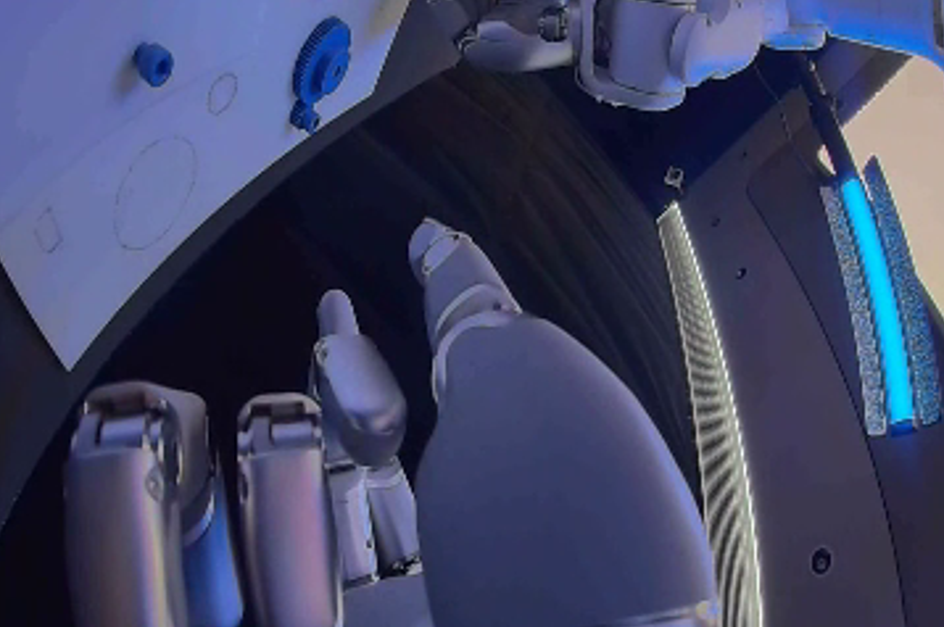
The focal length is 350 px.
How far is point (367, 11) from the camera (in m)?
0.245
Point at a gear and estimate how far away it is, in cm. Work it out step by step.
Position in the image: (320, 61)
Edge pixels: (293, 121), (343, 23)
Size in the image = sqrt((343 - 293)^2 + (121 - 23)^2) = 110 px
Real size: about 7.5 cm
Distance from the camera = focal length * real size / size in the image = 350 * 7.5 / 110 = 23.9 cm
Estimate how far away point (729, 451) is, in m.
1.428
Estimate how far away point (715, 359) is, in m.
1.798
